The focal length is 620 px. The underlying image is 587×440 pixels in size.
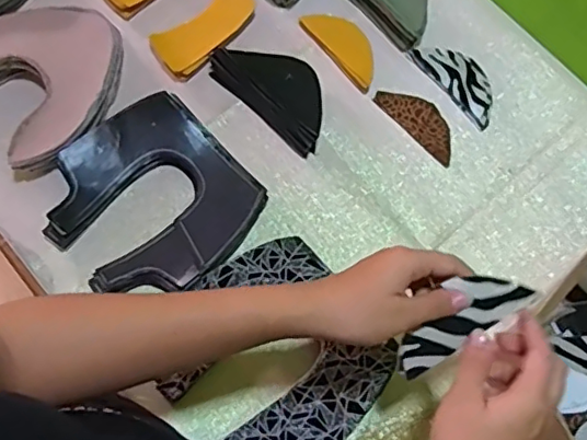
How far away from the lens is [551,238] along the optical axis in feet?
2.149

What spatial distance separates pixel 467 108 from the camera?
27.23 inches

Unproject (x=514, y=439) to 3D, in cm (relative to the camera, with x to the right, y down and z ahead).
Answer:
(13.1, 13.0, 37.3)

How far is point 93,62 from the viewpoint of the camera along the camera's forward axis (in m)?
0.621

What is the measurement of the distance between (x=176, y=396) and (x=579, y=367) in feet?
1.227

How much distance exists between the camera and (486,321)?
0.427m

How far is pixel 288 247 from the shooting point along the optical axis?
0.603m

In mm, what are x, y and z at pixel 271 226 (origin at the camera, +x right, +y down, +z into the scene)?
(-23, 6, 641)

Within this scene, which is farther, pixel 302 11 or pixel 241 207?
pixel 302 11

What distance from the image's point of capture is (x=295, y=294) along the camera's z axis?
1.335ft

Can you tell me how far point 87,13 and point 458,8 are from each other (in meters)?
0.423

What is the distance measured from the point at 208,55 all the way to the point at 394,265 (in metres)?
0.372

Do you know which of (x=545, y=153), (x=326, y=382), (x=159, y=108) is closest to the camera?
(x=326, y=382)

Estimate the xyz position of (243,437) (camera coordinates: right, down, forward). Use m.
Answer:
(-0.045, 0.195, 0.554)

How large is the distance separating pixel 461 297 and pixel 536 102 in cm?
37.3

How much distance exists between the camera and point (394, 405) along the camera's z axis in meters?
0.587

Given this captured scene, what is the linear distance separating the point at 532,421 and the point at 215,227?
0.334 metres

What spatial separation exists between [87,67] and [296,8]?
0.255 m

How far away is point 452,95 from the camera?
695 millimetres

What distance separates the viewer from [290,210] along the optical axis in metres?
0.644

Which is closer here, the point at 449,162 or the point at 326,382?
the point at 326,382

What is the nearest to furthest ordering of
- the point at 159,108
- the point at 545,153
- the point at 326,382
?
the point at 326,382
the point at 159,108
the point at 545,153

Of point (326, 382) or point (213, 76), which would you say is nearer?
point (326, 382)
